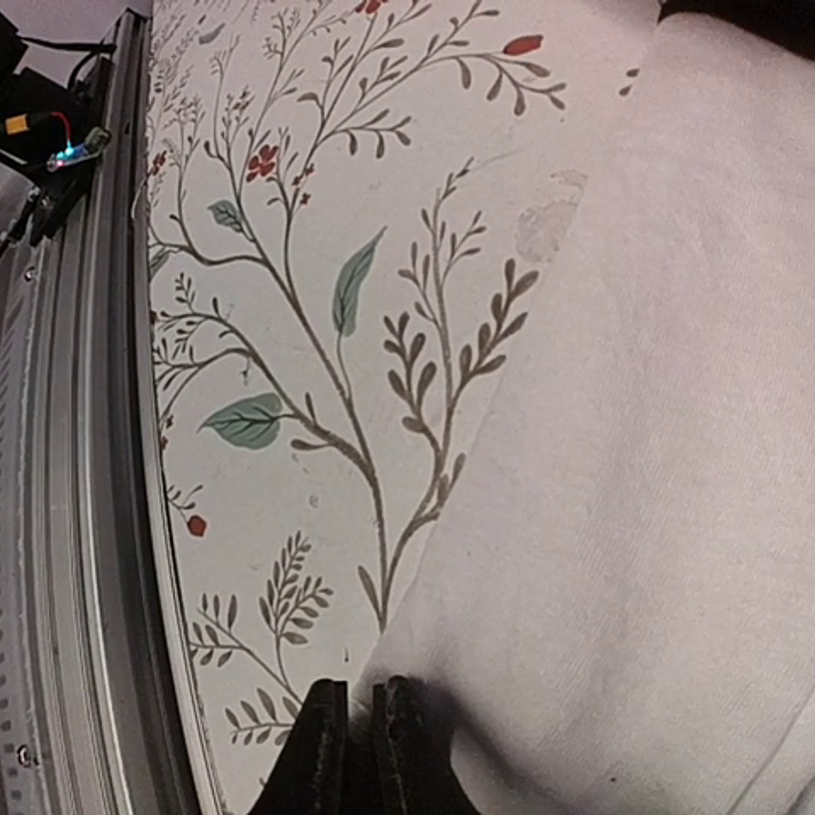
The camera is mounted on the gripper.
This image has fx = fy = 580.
lateral gap to the white cloth seen at <642, 623> (millimetres) = 45 right
EE vertical move in image to aim at the white cloth seen at <642, 623> = up
